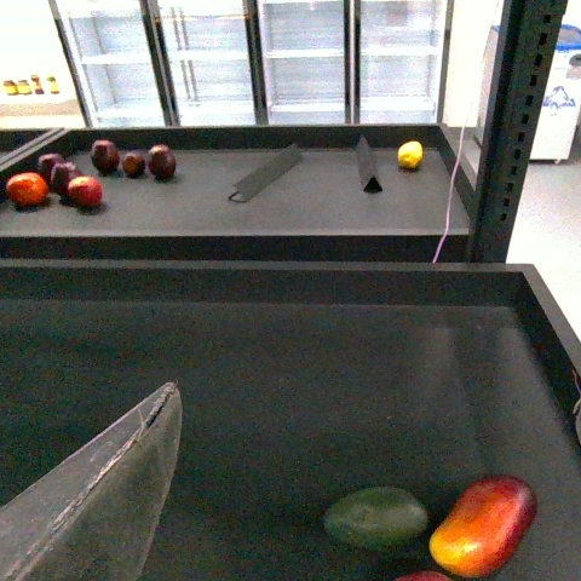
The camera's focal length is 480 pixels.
- Which direction, left or right, aligns the end effector with the red fruit near x=479, y=535?
- Right.
- How far is the red fruit near x=479, y=535 in front of your fingers, counting only the direction they point?
- 18.8 centimetres.
